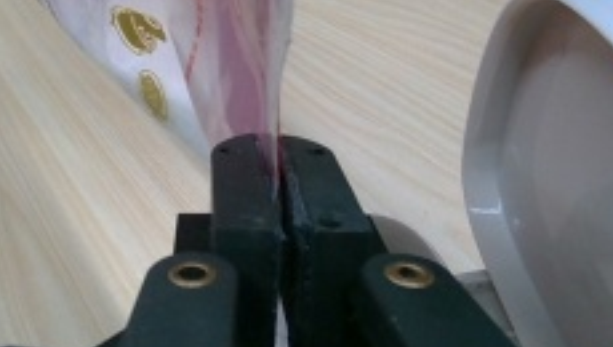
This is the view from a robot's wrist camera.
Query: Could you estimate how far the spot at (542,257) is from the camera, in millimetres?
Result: About 144 mm from the camera.
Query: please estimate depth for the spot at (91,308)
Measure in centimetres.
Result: It's about 27.7 cm away.
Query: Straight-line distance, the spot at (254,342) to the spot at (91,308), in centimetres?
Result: roughly 22.5 cm
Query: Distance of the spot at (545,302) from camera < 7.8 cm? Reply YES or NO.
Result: NO
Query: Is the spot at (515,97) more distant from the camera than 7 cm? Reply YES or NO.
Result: YES
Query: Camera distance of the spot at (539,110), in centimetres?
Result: Estimated at 13.3 cm.
